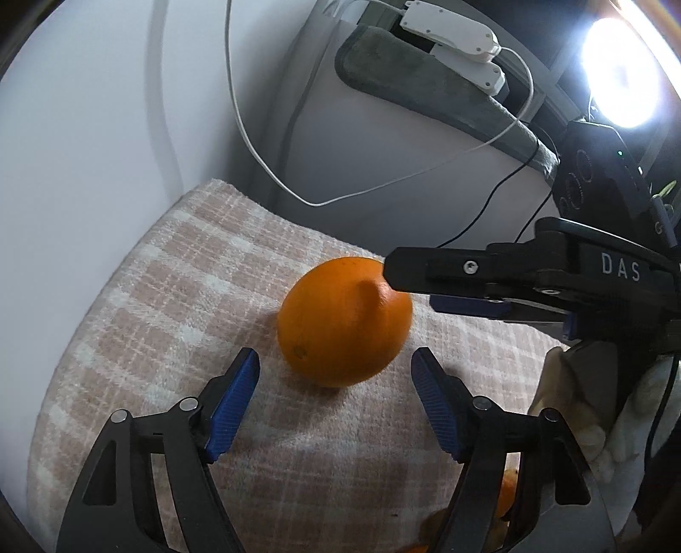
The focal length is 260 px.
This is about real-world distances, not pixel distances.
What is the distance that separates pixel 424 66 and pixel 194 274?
31.8 cm

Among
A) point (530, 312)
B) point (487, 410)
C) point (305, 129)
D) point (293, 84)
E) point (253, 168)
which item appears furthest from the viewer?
point (253, 168)

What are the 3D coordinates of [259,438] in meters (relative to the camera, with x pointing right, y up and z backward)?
(-0.037, -0.076, -0.107)

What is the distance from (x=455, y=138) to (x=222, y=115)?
0.865ft

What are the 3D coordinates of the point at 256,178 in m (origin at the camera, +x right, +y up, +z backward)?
(-0.116, 0.153, -0.352)

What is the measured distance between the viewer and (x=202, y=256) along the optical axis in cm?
15.5

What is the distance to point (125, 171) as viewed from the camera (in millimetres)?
97

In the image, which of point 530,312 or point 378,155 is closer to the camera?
point 530,312

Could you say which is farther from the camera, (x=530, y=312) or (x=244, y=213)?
(x=244, y=213)

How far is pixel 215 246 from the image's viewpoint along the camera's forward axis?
0.537 ft

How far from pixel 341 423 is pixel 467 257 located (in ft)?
0.345

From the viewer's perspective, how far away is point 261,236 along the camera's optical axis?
188mm

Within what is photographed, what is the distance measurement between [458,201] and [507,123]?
137 millimetres

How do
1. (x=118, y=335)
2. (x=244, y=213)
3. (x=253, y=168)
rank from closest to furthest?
1. (x=118, y=335)
2. (x=244, y=213)
3. (x=253, y=168)

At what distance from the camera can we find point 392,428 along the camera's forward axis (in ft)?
0.449

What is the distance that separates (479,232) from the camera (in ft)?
1.144

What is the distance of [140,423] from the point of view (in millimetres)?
61

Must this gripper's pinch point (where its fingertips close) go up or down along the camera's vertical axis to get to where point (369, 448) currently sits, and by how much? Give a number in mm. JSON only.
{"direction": "down", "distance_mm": 57}

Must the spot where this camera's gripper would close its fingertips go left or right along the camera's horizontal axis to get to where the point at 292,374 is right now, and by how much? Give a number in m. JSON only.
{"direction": "left", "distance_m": 0.023}

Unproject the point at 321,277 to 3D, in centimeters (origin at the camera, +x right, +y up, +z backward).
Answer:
(-0.6, 0.2, -11.4)

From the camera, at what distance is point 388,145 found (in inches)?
11.55

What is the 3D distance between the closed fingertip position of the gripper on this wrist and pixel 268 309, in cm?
5.1

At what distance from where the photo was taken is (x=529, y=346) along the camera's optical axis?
25.8 cm

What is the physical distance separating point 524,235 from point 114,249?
486mm

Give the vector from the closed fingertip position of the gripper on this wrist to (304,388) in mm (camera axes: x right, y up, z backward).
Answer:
(-16, -23, -4)

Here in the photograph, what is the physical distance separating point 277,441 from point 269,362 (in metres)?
0.044
